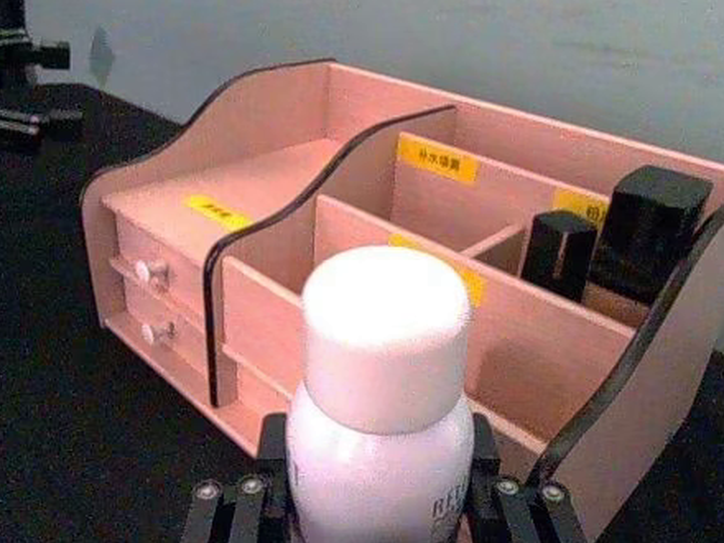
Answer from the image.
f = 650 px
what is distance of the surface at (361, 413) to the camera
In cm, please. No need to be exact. 13 cm
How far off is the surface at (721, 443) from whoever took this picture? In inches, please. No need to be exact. 13 in
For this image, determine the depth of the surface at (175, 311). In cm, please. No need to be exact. 33 cm
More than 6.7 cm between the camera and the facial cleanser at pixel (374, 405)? yes
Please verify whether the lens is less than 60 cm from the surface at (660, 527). yes
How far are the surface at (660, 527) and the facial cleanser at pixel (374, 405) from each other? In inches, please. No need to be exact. 9 in
